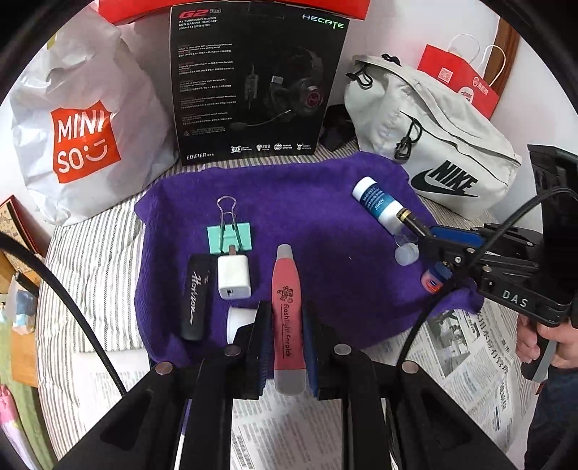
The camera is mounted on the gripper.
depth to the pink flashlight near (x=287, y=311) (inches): 4.6
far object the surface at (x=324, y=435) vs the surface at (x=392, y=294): surface at (x=392, y=294)
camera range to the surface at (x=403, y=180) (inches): 11.0
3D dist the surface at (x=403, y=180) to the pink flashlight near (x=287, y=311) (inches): 10.7
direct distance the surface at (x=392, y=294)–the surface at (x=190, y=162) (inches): 12.3
